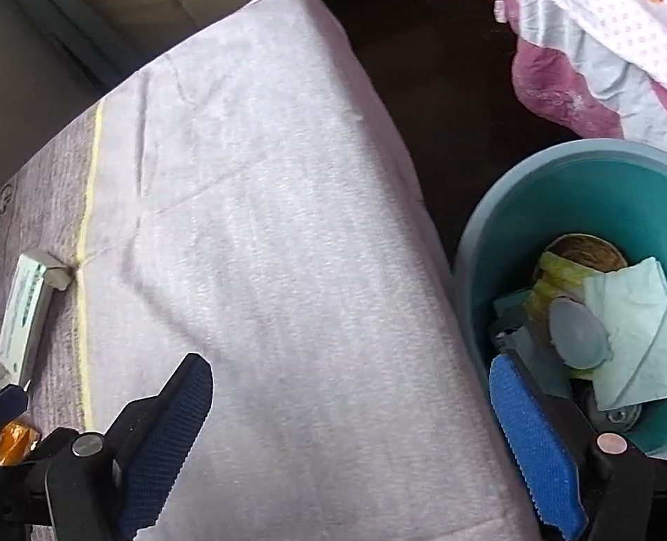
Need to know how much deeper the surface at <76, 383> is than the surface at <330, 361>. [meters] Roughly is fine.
Approximately 0.06 metres.
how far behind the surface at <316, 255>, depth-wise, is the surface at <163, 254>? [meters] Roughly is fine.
Approximately 0.04 metres.
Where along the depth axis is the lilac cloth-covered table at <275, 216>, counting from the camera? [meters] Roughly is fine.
Approximately 0.27 metres.
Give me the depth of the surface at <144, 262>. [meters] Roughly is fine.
Approximately 0.30 metres.
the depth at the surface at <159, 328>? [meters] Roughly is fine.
Approximately 0.27 metres.
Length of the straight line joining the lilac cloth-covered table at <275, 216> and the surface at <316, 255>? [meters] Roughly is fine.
Approximately 0.04 metres.
